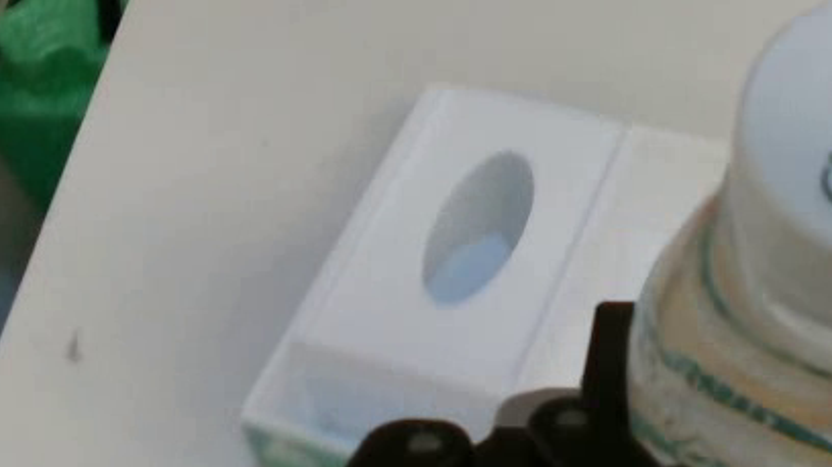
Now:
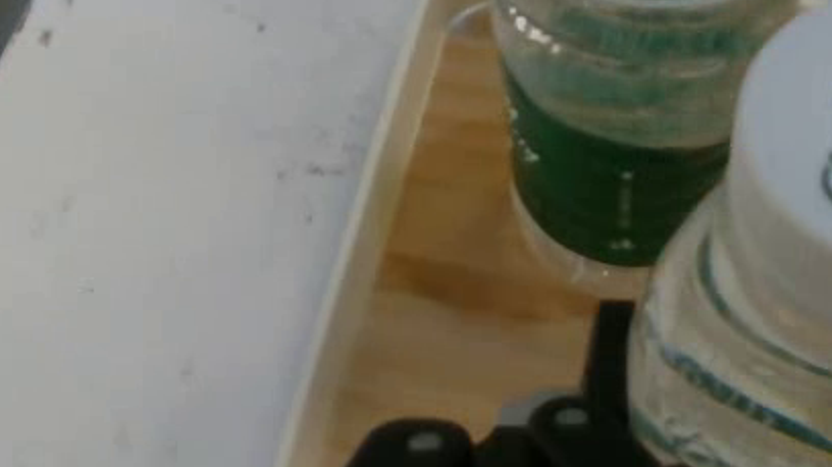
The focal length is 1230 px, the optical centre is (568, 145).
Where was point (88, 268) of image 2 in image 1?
out of view
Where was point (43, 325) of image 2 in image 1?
out of view
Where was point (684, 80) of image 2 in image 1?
out of view
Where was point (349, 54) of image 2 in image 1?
out of view
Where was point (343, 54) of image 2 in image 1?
out of view
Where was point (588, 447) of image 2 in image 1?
on the gripper
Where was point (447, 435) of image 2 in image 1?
on the gripper
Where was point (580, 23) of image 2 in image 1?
out of view
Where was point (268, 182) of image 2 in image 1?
out of view
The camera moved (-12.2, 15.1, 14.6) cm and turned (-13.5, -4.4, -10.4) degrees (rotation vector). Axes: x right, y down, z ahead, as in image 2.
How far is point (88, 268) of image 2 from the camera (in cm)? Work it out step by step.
In image 1: out of view, so can't triangulate
Depth: about 34.3 cm
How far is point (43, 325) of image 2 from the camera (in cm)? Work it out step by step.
In image 1: out of view, so can't triangulate
Depth: about 33.5 cm
